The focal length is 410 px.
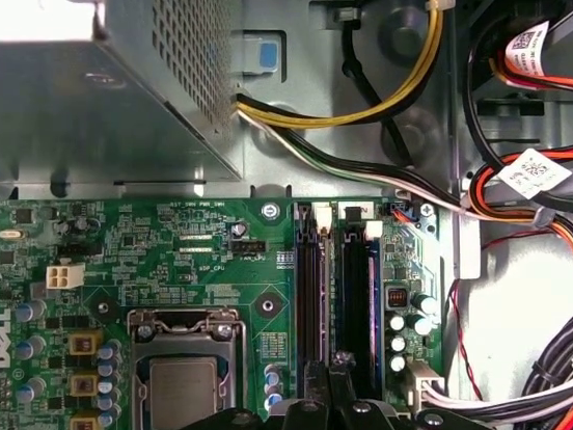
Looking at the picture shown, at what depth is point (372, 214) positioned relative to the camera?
0.622 feet

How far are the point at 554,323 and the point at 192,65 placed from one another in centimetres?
21.3

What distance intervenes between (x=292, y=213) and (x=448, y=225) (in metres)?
0.077

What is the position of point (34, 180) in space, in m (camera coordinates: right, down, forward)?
(-0.115, -0.016, 0.191)

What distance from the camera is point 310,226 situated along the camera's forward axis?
18.6 cm

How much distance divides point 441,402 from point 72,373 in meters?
0.161

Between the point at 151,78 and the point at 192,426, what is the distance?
7.4cm

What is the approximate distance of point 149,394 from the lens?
0.183 metres

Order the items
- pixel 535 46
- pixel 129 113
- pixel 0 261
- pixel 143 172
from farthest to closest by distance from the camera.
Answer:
pixel 0 261 → pixel 143 172 → pixel 535 46 → pixel 129 113

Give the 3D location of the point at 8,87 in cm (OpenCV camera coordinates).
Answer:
(-4.4, -2.0, 6.6)

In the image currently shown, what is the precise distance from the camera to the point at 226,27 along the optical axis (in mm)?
155

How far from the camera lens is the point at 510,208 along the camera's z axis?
0.172 meters

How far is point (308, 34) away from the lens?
0.204m

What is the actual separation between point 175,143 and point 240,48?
0.100 m

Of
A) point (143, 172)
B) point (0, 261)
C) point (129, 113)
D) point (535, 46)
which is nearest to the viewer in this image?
point (129, 113)

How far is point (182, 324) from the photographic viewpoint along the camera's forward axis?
0.186m

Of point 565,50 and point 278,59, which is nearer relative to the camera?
point 565,50

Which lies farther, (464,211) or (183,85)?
(464,211)

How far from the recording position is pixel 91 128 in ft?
0.310

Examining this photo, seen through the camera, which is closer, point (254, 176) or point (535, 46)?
point (535, 46)

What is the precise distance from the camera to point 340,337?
18.3 centimetres

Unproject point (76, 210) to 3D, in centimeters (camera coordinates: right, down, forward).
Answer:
(-9.6, -0.2, 19.1)

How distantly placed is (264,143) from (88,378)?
132 millimetres
